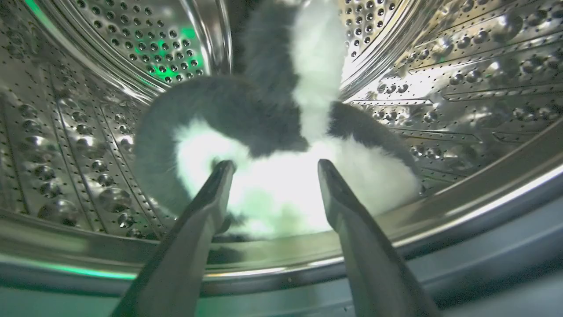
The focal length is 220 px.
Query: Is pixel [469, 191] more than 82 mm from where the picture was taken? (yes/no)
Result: yes
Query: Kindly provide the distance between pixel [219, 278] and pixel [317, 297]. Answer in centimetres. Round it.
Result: 5 cm
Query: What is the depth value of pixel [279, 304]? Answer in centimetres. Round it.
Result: 10 cm
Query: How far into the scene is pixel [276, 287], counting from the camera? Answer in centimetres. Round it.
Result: 11 cm
